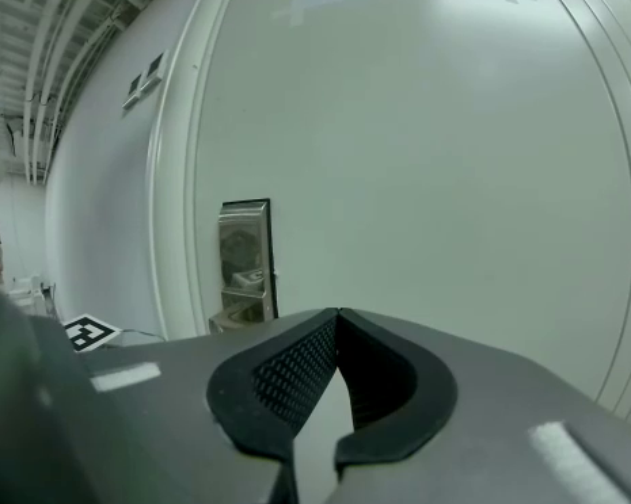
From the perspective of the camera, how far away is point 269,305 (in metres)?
0.225

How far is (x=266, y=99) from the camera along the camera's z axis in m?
0.201

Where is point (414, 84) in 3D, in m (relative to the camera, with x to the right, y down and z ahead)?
(0.092, -0.159, 0.141)

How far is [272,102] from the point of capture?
0.199 meters

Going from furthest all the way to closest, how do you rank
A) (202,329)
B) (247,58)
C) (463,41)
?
1. (202,329)
2. (247,58)
3. (463,41)

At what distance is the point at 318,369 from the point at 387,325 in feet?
0.130

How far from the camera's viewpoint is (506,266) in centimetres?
13.9

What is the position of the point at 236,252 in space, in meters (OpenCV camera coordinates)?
(-0.088, 0.002, 0.228)

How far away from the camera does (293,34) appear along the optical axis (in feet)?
0.575

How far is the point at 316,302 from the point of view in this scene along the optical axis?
0.213m

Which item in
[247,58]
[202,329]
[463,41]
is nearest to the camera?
[463,41]

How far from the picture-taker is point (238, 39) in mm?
207

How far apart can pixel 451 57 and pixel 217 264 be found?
358 millimetres

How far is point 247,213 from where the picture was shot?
0.718ft

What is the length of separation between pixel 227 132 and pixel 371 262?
0.772ft

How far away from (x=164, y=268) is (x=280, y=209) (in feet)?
0.726

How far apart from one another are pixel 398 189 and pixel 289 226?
0.114 meters

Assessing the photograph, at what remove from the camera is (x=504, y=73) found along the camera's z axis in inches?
4.02

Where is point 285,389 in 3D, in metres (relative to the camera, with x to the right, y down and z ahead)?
(-0.013, 0.056, 0.078)

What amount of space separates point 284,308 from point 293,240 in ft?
0.251

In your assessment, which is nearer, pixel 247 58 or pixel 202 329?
pixel 247 58

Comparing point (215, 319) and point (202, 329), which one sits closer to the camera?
point (215, 319)
